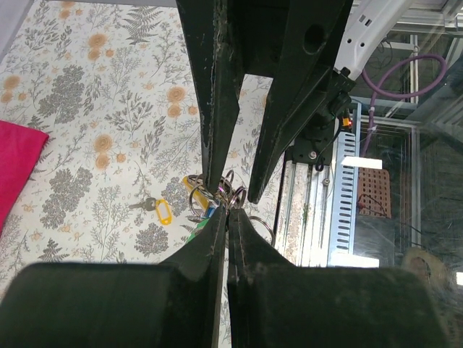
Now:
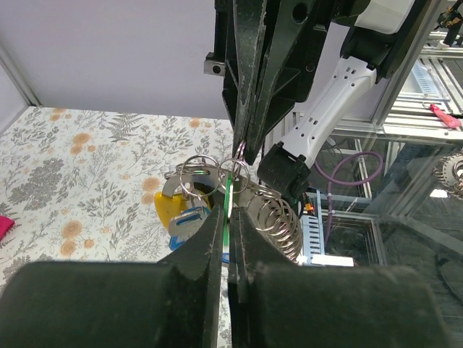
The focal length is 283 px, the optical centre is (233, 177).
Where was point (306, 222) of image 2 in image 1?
[342, 140]
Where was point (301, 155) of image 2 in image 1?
[345, 68]
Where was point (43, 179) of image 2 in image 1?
[66, 89]
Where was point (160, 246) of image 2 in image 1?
[190, 162]
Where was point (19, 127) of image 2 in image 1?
[30, 27]
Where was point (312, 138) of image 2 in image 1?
[362, 44]
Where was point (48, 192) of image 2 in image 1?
[74, 104]
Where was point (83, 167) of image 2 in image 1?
[104, 75]
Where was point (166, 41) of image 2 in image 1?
out of view
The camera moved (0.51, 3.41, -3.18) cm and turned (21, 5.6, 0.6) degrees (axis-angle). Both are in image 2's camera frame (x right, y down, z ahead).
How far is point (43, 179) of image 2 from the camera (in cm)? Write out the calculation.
Match in image 1: (66, 89)
Lens distortion: small
Without the rotation = (66, 89) rotated by (-21, -5.6, -0.6) degrees = (34, 195)
Shift in y = 195 - 179 = 16 px
Pixels from centre = 195 - 177 = 18 px
Depth = (focal length * move down - pixels from centre * move ahead) / shift = (283 * 3.41 - 18 * (-3.18)) / 16 = (965.03 - (-57.24)) / 16 = 1022.27 / 16 = 63.9 cm
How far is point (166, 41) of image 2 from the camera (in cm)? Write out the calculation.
Match in image 1: out of view, so can't triangulate
Depth: about 68.8 cm
